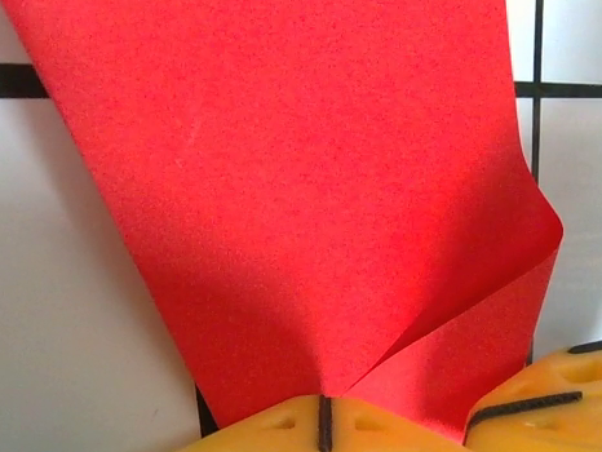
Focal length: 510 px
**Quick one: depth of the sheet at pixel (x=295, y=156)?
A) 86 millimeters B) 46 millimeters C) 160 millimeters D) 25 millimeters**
A)

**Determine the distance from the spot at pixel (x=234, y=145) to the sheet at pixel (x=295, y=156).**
12 millimeters

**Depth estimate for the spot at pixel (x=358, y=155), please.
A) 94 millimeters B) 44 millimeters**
A)

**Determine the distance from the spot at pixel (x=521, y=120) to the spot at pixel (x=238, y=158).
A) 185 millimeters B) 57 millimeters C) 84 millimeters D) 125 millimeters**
C)

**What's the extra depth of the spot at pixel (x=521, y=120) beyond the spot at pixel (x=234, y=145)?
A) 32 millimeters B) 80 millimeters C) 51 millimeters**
C)

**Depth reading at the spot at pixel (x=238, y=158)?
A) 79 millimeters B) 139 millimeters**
A)

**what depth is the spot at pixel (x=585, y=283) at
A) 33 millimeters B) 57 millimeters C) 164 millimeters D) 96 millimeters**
C)

